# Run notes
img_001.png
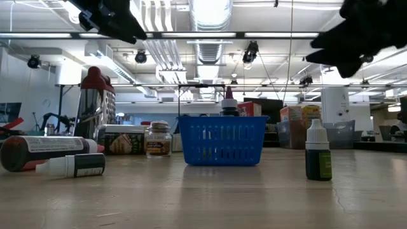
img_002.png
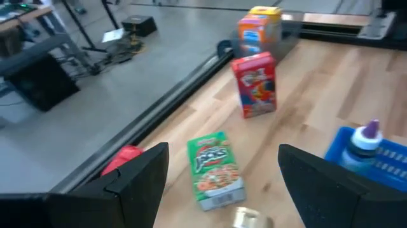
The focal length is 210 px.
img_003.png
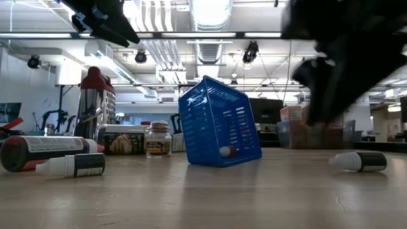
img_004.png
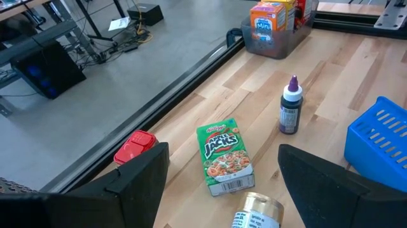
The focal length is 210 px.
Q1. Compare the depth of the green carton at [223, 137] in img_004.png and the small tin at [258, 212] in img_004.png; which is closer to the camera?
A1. the small tin

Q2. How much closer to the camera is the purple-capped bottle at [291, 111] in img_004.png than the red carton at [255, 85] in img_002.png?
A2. 0.061 metres

